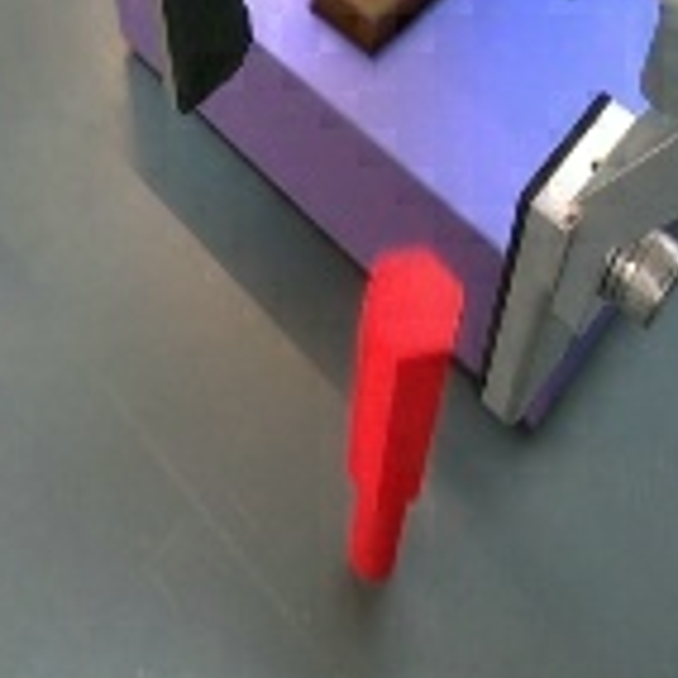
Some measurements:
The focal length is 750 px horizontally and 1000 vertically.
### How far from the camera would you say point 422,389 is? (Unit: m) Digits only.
0.164

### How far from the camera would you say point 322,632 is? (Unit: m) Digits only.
0.228

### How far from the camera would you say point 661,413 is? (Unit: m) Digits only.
0.270

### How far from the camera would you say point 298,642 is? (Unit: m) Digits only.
0.226

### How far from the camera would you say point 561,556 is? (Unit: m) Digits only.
0.243

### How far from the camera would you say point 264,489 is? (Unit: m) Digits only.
0.249

